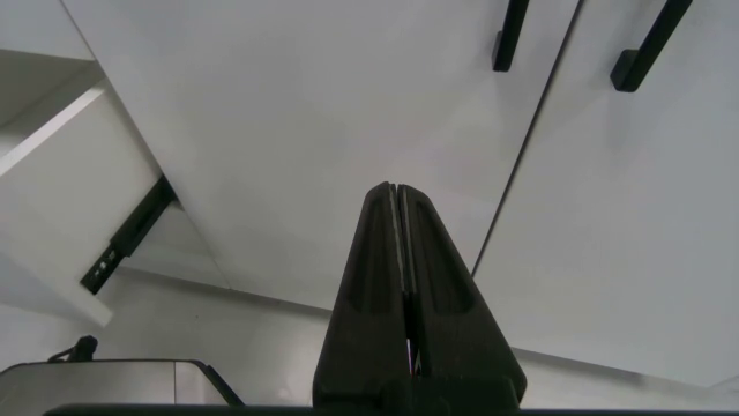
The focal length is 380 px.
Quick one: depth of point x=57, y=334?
Roughly 0.716 m from the viewpoint.

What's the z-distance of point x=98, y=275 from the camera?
Roughly 0.413 m from the viewpoint.

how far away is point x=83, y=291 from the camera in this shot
Around 0.404 m.

